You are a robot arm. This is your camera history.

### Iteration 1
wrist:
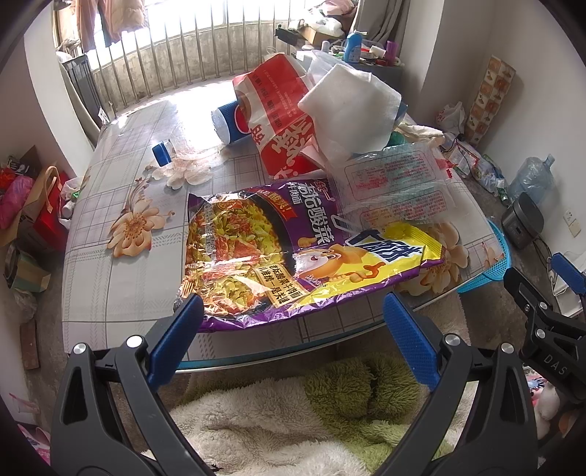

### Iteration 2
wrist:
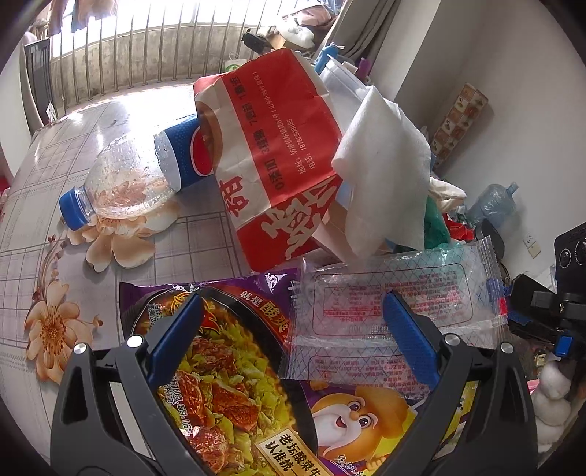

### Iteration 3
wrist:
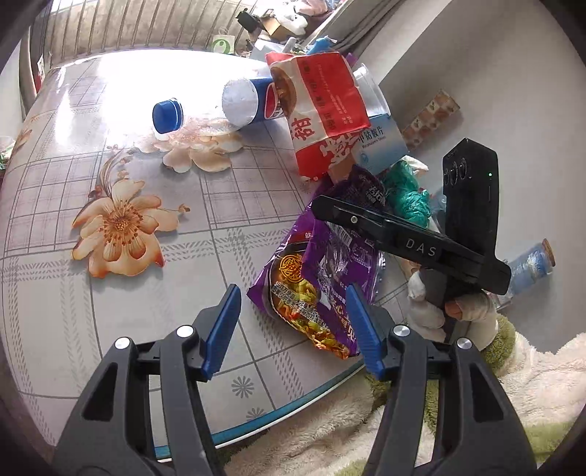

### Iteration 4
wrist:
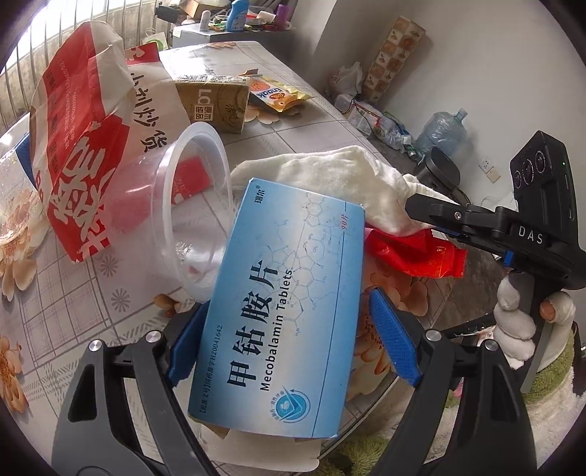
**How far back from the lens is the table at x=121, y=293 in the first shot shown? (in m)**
0.177m.

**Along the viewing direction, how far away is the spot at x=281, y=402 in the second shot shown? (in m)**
0.107m.

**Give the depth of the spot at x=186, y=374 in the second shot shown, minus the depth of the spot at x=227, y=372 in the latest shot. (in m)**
0.026m.

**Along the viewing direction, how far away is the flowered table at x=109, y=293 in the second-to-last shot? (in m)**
0.110m.

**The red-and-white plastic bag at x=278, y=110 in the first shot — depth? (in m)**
0.232m.

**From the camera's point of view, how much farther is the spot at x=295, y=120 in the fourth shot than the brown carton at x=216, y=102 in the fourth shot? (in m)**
0.076m.

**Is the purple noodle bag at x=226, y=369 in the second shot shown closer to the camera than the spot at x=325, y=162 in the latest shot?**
Yep.

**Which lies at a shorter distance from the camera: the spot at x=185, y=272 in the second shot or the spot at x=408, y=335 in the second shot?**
The spot at x=408, y=335 in the second shot.

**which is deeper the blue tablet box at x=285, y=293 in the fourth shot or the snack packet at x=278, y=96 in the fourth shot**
The snack packet.

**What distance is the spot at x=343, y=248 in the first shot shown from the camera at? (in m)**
0.191m.

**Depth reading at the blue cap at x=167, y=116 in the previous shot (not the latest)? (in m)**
0.114m.

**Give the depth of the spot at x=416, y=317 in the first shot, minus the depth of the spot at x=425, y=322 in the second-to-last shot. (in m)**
-0.076m.

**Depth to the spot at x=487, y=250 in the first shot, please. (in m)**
0.217m.

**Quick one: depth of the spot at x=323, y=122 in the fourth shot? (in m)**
0.251m.

